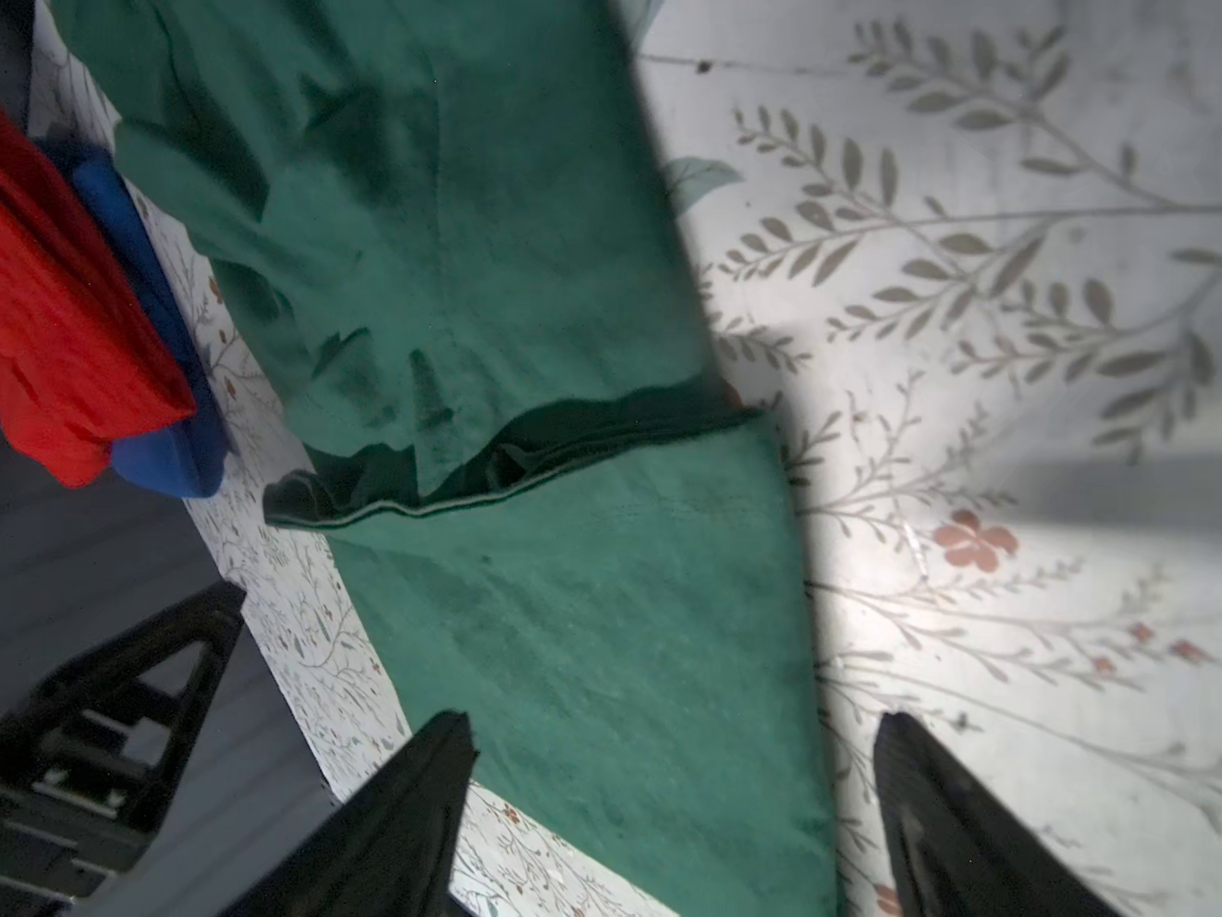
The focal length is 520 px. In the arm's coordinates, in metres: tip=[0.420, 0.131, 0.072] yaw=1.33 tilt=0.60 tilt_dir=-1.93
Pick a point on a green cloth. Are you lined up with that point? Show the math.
Green cloth: pixel (398, 160)
Going straight down, the gripper lands at: (773, 599)
Error right in the image ~ -0.118 m
Error up in the image ~ 0.097 m
Image right, in the arm's axes = (cos(yaw), sin(yaw)) = (cos(1.33), sin(1.33)) = (0.238, 0.971)
Image up, in the arm's axes = (-sin(yaw), cos(yaw)) = (-0.971, 0.238)
Move = error right * image right + error up * image up = -0.118 * (0.238, 0.971) + 0.097 * (-0.971, 0.238) = (-0.122, -0.091) m
Goal = tip + move = (0.420, 0.131) + (-0.122, -0.091) = (0.298, 0.040) m
Length of the move = sqrt((-0.122)**2 + (-0.091)**2) = 0.152 m
Lined up (within 0.02 m)? 0.152 >= 0.02, so no
